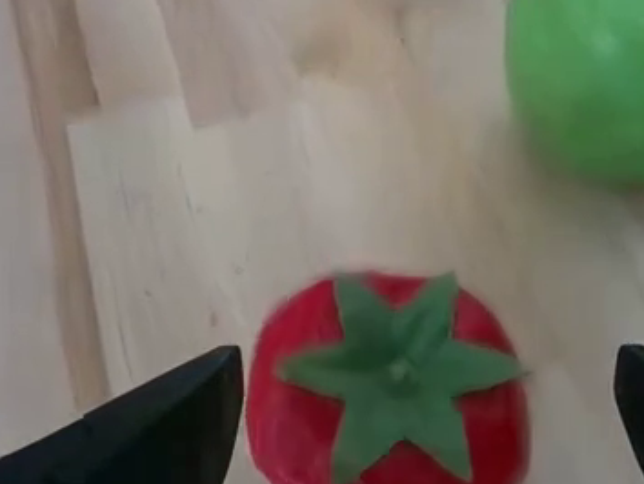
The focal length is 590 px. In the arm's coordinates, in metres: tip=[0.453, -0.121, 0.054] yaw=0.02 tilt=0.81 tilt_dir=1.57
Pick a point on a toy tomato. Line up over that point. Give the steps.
Toy tomato: pixel (392, 408)
Going straight down, the gripper lands at: (431, 377)
Gap right in the picture ≈ -0.008 m
Gap up in the picture ≈ -0.007 m
Picture right, in the arm's axes = (cos(yaw), sin(yaw)) = (cos(0.02), sin(0.02)) = (1.000, 0.020)
Picture up, in the arm's axes = (-sin(yaw), cos(yaw)) = (-0.020, 1.000)
Move = gap right * picture right + gap up * picture up = -0.008 * (1.000, 0.020) + (-0.007) * (-0.020, 1.000) = (-0.008, -0.007) m
Target = tip + move = (0.453, -0.121) + (-0.008, -0.007) = (0.445, -0.128) m
Length of the move = sqrt((-0.008)^2 + (-0.007)^2) = 0.011 m
Lined up before moving (within 0.02 m)? 0.011 < 0.02, so yes
